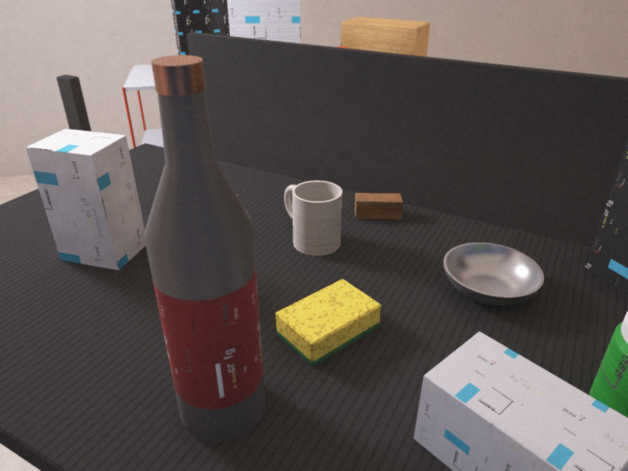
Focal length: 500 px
The estimated distance from the sponge located at (327, 321) to the bottle located at (203, 266) is 21 cm.
The estimated distance from the bowl located at (492, 273) to the block located at (378, 206) is 19 cm.
The estimated distance from the spot at pixel (582, 439) to the spot at pixel (615, 425) is 3 cm.
The estimated distance from the spot at pixel (357, 335) to the spot at pixel (436, 423) is 15 cm.
The estimated distance from the spot at pixel (163, 271) to the spot at pixel (141, 236) is 36 cm.
